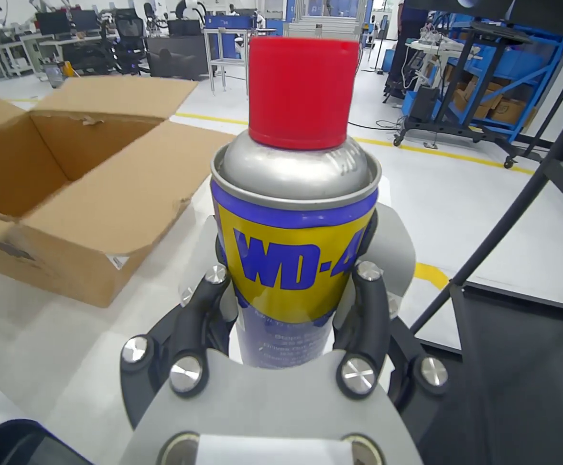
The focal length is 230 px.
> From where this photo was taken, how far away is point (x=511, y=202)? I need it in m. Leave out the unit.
1.55
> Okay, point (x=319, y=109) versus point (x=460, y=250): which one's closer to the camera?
point (x=319, y=109)
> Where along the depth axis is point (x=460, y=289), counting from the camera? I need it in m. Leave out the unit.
0.56
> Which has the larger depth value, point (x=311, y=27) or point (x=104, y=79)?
point (x=311, y=27)
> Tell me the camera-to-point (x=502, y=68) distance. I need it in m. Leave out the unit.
1.87
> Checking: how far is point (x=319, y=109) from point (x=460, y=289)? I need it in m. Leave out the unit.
0.69
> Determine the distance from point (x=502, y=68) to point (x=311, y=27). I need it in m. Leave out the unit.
2.24
